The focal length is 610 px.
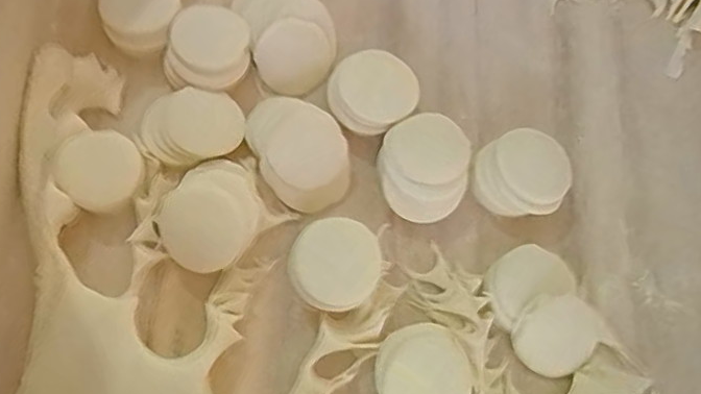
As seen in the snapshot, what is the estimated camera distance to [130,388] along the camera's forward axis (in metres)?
0.388

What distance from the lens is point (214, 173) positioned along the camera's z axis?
439 millimetres

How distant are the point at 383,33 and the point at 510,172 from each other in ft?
0.519

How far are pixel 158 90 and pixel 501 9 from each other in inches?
11.67

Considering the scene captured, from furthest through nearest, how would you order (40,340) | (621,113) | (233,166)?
1. (621,113)
2. (233,166)
3. (40,340)

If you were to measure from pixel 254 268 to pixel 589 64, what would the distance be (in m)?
0.323

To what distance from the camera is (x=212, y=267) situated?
421mm

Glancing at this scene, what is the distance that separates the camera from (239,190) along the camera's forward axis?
1.415 ft

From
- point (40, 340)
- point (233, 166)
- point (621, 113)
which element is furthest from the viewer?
point (621, 113)

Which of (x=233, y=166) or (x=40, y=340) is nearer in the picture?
(x=40, y=340)

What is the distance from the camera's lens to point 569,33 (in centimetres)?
52.6

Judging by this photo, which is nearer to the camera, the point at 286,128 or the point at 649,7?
the point at 286,128

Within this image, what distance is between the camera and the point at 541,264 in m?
0.442

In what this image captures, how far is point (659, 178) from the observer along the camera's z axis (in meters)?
0.487

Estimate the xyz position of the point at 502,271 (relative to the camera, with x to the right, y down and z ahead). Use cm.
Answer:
(11.0, 5.4, 44.8)

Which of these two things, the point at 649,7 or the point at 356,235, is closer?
the point at 356,235

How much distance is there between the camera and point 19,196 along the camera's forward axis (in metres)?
0.430

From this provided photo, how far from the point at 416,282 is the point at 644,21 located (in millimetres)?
304

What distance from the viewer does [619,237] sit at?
474 mm

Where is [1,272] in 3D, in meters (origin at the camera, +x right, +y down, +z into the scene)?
(-0.245, 0.053, 0.416)

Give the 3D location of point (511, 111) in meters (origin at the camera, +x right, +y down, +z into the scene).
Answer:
(0.128, -0.069, 0.495)

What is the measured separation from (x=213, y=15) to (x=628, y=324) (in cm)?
39.2

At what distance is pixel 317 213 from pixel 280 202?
3.0 centimetres
